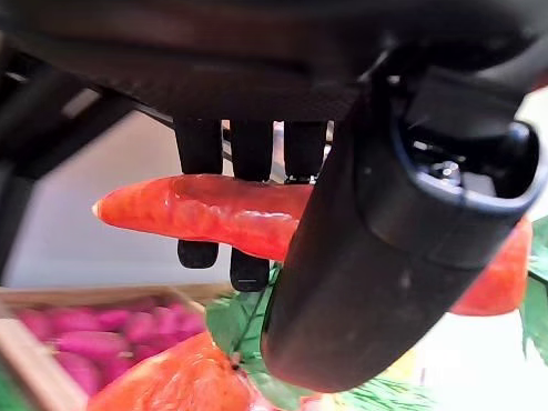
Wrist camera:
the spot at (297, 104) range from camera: 0.073 meters
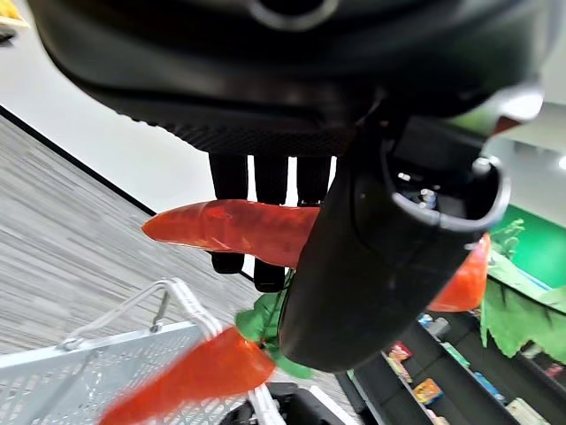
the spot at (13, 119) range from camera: 1.396 meters
